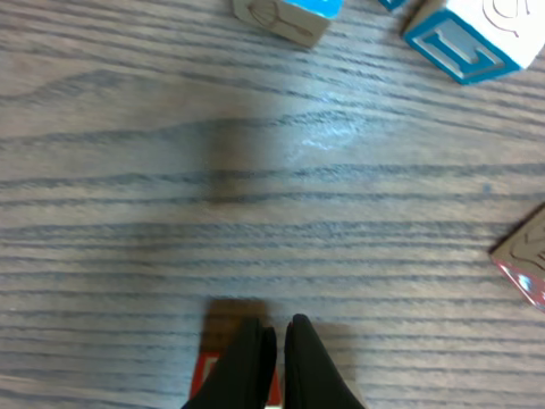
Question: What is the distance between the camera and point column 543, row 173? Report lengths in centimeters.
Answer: 14

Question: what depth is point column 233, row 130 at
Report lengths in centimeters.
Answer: 13

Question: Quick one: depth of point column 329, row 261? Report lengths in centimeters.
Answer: 14

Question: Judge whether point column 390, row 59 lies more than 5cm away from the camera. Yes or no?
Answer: yes

